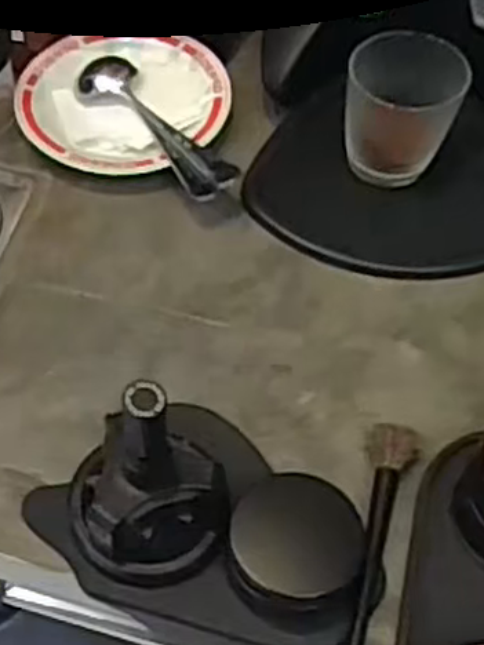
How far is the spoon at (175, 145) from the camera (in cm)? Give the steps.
Edge pixels: (91, 64), (223, 189)
True size parallel to the image plane ~ 11.7 cm
Size in the image = sqrt((223 - 91)**2 + (189 - 64)**2) = 182 px
Focal length ~ 960 px
Depth = focal length * true size / size in the image = 960 * 11.7 / 182 = 61.7 cm
